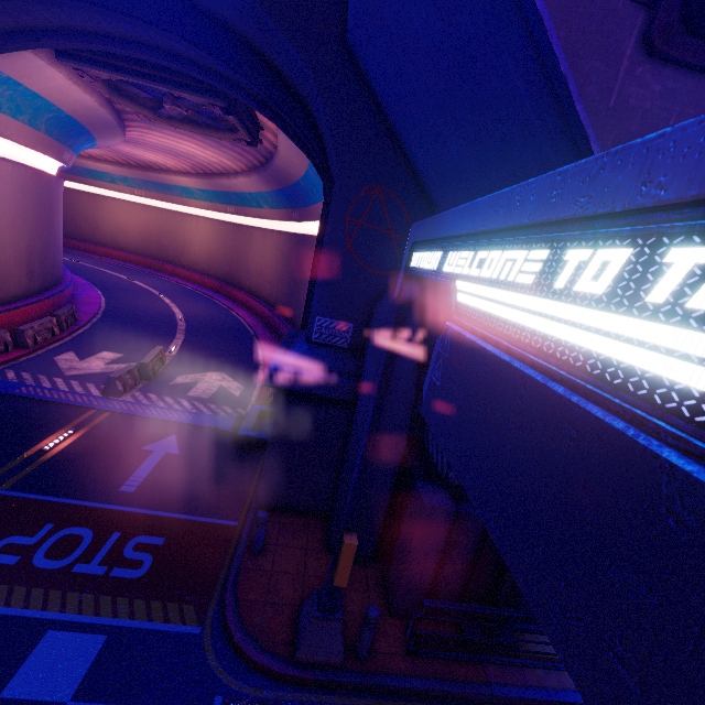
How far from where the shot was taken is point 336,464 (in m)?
8.99

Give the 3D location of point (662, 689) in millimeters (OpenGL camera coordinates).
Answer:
(719, -780, -817)

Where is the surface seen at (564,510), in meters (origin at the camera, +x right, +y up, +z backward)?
(0.72, -0.54, -1.20)

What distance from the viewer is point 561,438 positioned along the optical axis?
4.19 ft

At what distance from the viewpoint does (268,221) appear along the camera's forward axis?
32250 mm

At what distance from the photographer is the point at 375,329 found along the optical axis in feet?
26.2

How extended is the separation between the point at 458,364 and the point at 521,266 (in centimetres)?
71

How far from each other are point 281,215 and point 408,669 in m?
28.2

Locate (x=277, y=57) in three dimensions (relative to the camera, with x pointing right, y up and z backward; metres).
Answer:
(-1.75, 6.85, -8.20)

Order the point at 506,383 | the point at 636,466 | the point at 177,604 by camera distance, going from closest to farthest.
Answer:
the point at 636,466 → the point at 506,383 → the point at 177,604

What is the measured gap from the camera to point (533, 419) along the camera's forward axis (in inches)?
57.1

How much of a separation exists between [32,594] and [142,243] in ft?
157

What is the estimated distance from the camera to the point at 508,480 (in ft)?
5.05

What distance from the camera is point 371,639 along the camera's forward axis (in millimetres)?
6598

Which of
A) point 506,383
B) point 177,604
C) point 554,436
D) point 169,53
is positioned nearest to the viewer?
point 554,436

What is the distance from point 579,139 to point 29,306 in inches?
900

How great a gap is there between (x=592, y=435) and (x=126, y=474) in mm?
11348

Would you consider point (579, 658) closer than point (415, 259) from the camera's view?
Yes

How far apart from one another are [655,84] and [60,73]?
60.9 feet

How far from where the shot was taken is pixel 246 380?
17531 millimetres

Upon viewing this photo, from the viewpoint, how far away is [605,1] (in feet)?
9.09

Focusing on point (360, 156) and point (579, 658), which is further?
point (360, 156)

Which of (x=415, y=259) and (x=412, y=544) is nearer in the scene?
(x=415, y=259)
